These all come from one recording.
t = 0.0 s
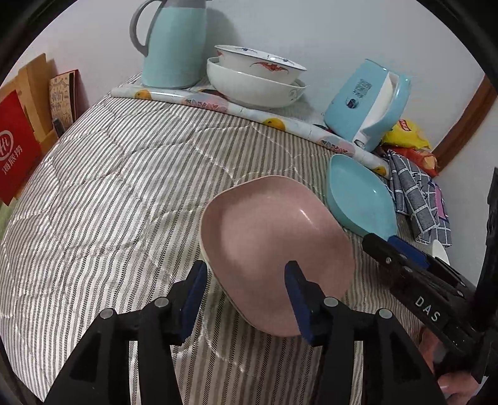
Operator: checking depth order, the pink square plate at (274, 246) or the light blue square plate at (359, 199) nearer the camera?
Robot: The pink square plate
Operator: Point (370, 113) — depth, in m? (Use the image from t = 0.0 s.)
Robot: Approximately 0.293 metres
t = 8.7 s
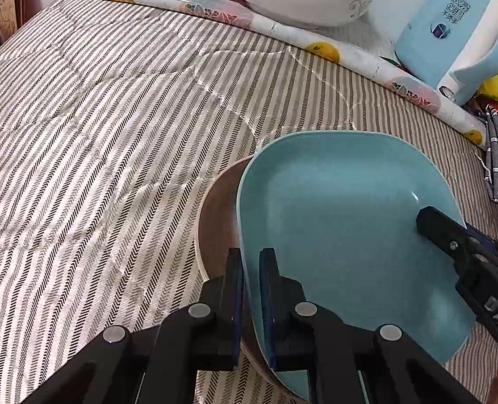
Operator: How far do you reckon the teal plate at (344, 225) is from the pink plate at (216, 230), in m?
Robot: Approximately 0.083 metres
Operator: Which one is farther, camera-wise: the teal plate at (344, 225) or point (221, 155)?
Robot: Point (221, 155)
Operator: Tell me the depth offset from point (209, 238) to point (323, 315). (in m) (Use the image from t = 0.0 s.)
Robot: Approximately -0.087 metres
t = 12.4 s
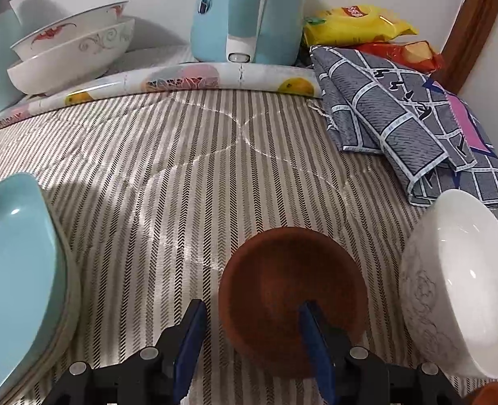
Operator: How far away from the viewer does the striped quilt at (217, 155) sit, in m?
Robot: Approximately 0.190 metres
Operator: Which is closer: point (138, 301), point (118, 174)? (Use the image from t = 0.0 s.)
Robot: Point (138, 301)
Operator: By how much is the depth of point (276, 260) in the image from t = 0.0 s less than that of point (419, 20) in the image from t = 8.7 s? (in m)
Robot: 0.086 metres
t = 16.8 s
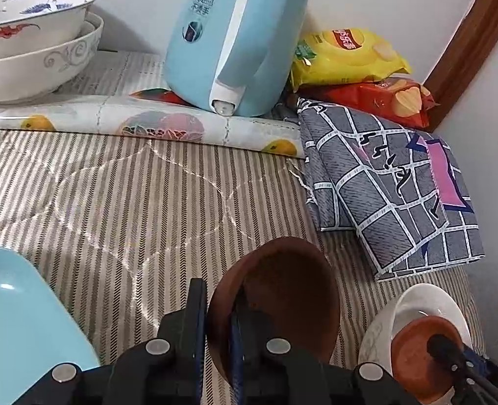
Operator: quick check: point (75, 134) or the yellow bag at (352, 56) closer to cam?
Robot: Point (75, 134)
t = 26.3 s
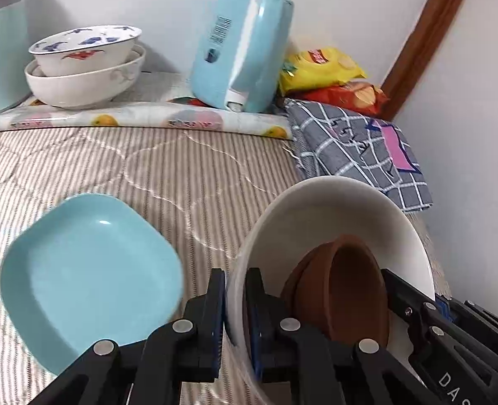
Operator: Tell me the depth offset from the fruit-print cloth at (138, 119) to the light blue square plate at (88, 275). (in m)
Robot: Approximately -0.123 metres
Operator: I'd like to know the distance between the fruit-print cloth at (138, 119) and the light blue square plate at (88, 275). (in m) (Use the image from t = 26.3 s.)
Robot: Approximately 0.213 metres
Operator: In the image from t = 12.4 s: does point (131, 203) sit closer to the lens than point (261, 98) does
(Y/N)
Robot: Y
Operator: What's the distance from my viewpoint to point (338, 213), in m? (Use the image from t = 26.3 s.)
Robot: Approximately 0.136 metres
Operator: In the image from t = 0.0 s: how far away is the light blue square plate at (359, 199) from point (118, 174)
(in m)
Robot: Approximately 0.351 metres
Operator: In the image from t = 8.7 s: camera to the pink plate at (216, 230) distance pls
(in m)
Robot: Approximately 0.122 metres
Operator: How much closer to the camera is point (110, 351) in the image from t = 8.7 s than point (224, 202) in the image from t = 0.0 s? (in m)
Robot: 0.119 metres
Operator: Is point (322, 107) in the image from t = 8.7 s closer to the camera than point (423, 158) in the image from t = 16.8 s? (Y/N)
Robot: Y
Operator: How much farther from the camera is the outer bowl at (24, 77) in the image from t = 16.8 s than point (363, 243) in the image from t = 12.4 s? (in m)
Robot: 0.040 metres
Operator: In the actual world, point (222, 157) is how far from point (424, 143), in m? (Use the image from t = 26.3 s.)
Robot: Approximately 0.508 metres
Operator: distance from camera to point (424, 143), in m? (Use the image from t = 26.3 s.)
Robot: Approximately 0.508 metres
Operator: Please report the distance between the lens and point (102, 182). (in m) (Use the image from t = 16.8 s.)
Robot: Approximately 0.234 metres
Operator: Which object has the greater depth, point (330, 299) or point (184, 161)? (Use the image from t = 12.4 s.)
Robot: Point (184, 161)
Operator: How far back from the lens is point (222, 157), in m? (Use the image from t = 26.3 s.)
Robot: Approximately 0.330 metres
